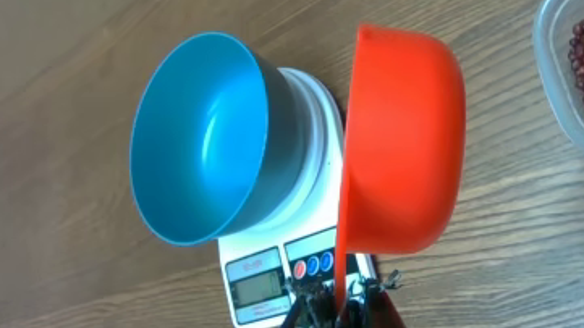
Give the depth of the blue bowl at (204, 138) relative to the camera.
From the lens, the blue bowl at (204, 138) is about 496 mm away.
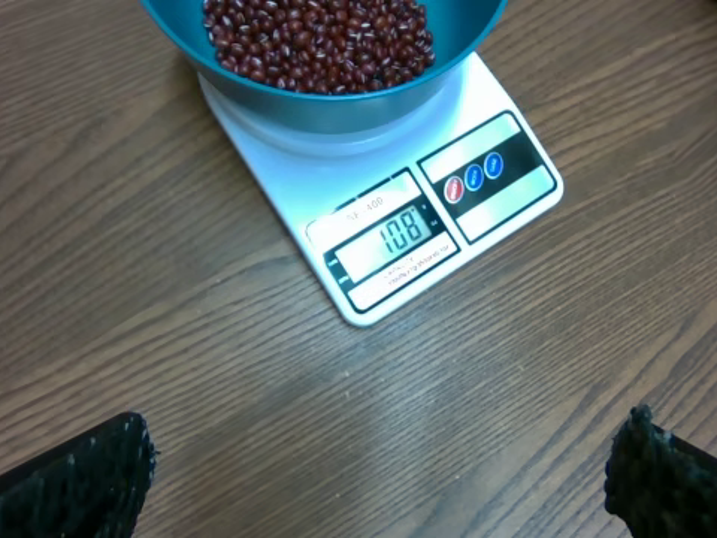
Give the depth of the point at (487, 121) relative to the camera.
From the lens, the point at (487, 121) is about 279 mm away.
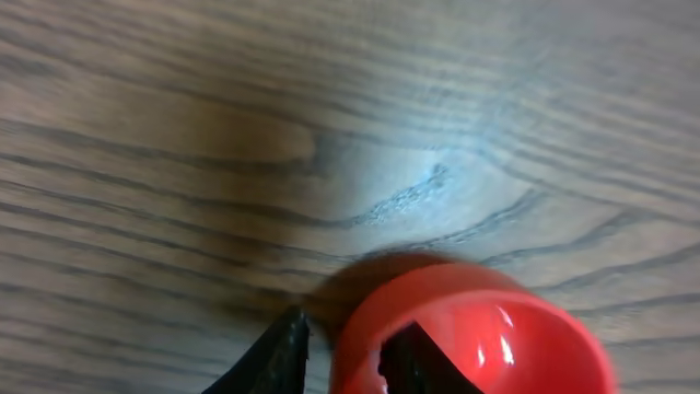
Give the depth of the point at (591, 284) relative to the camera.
From the lens, the point at (591, 284) is about 108 mm away.
